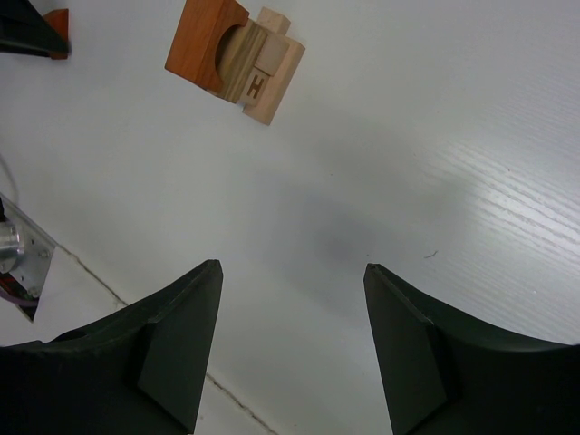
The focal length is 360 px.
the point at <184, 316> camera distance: 103 millimeters
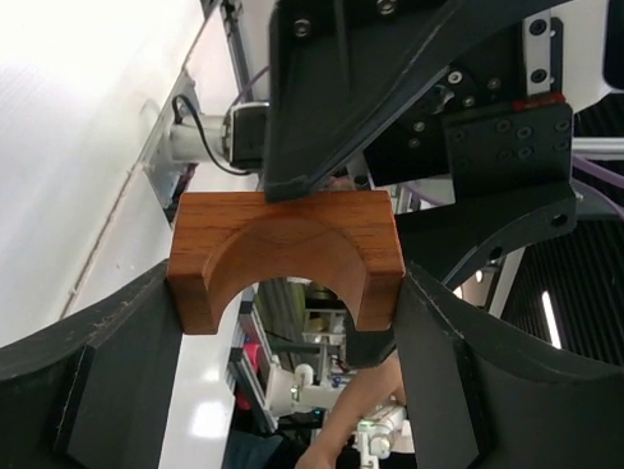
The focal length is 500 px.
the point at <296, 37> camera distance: 171 millimeters
